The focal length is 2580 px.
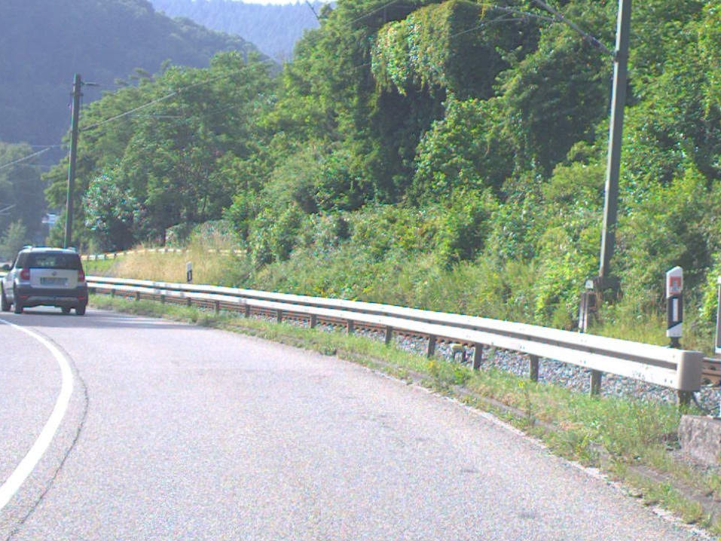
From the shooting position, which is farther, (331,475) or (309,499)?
(331,475)

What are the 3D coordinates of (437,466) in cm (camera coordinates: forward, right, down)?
(1921, 57, 145)

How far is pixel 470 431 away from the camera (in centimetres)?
2348

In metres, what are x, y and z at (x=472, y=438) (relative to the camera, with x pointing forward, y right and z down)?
(22.35, 0.98, 1.45)

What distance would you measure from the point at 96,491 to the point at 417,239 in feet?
182

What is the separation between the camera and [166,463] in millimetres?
19373

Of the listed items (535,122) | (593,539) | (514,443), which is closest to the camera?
(593,539)

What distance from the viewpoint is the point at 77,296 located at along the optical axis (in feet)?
205

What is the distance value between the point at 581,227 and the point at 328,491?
1591 inches

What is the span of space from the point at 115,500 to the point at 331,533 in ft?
7.76

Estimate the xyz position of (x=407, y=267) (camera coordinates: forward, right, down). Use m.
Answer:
(71.72, 1.30, -0.07)

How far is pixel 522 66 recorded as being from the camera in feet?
252

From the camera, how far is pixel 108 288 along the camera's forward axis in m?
62.5

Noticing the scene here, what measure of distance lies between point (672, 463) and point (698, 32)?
133 ft

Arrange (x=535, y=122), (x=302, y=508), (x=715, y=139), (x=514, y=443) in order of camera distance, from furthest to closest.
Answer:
(x=535, y=122) > (x=715, y=139) > (x=514, y=443) > (x=302, y=508)

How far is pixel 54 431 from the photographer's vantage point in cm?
2268

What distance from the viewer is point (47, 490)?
672 inches

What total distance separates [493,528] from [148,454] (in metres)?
5.81

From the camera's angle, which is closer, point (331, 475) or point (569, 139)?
point (331, 475)

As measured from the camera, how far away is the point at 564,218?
59022 millimetres

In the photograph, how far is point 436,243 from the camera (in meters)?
69.1

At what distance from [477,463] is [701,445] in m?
1.85
